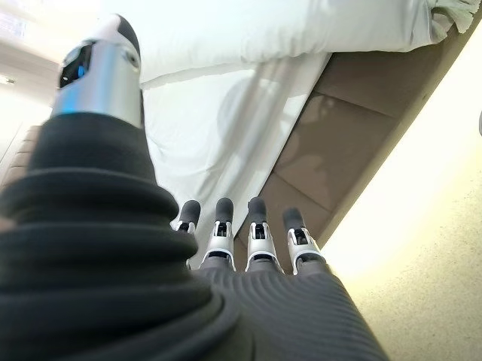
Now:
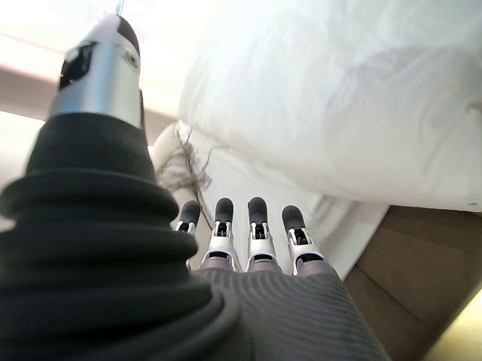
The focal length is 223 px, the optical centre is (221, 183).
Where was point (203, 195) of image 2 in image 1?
hidden
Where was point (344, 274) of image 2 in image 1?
hidden
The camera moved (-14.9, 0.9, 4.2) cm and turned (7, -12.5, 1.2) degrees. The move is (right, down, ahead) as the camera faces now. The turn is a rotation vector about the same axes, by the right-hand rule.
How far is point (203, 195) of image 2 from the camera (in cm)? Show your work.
Same point in image 1: hidden, so can't triangulate
Estimated depth: about 92.6 cm
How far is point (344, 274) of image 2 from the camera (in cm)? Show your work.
Same point in image 1: hidden, so can't triangulate
Estimated depth: about 54.1 cm
